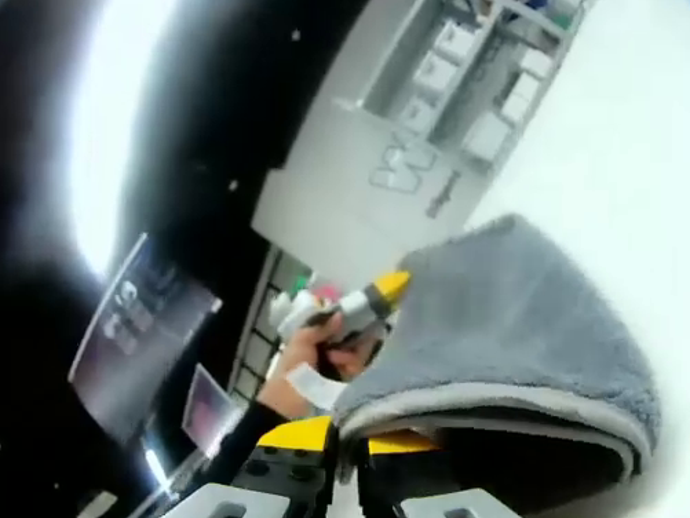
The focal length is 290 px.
camera depth of the point at (311, 143): 340 cm
far object the point at (306, 178) vs the point at (179, 298): The point at (306, 178)
depth to the point at (294, 43): 258 cm
the point at (306, 178) → the point at (331, 285) length: 145 cm
the point at (309, 177) camera distance: 356 cm
depth to the point at (328, 192): 354 cm
the point at (331, 285) camera range: 391 cm
spatial distance the point at (311, 143) to the point at (309, 177): 42 cm
